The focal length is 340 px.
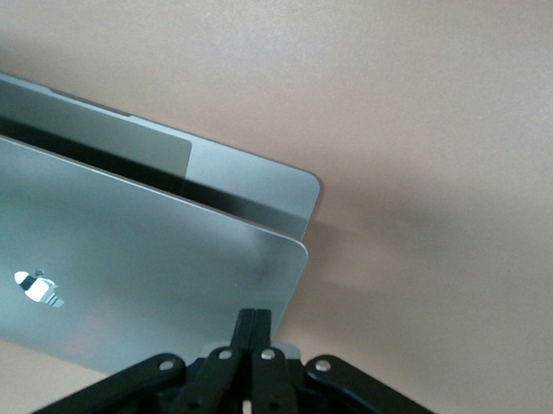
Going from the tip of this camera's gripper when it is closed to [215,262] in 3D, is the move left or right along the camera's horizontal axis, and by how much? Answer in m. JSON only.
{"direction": "left", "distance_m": 0.023}

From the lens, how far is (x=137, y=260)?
0.188 metres

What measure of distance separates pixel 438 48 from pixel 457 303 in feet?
0.544

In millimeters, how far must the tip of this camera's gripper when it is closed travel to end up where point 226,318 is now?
39

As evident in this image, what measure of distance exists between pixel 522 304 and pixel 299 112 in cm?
19.9

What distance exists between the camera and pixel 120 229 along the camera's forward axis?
0.590ft

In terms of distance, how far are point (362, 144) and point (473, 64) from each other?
2.90 inches

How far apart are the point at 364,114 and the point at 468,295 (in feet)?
0.472

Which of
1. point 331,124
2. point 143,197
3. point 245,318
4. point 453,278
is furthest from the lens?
point 453,278

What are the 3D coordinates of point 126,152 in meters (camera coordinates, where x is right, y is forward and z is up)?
(-0.097, 0.213, 0.036)

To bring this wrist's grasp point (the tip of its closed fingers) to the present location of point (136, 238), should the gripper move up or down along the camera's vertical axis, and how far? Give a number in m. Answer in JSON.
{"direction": "up", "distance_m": 0.043}

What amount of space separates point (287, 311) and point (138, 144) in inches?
6.09

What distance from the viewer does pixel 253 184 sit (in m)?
0.211

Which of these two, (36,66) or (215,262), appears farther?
(36,66)

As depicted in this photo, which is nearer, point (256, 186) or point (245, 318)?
point (245, 318)

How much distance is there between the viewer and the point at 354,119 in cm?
20.1

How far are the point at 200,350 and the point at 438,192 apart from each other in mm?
183

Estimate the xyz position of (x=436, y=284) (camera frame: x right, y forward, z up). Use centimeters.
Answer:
(10.8, 22.8, -5.2)

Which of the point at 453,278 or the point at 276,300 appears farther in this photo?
the point at 453,278

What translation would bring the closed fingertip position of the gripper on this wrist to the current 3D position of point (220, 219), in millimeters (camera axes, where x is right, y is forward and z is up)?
(-18, 4, 54)

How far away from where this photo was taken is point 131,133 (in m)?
0.209

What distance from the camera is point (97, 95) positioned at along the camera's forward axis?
211mm

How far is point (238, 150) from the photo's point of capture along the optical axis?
20.6cm

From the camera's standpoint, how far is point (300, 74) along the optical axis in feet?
0.642

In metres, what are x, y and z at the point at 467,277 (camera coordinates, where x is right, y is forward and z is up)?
(0.128, 0.224, -0.047)

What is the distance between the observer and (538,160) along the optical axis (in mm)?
198

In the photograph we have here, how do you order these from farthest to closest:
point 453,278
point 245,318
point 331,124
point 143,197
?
1. point 453,278
2. point 331,124
3. point 143,197
4. point 245,318
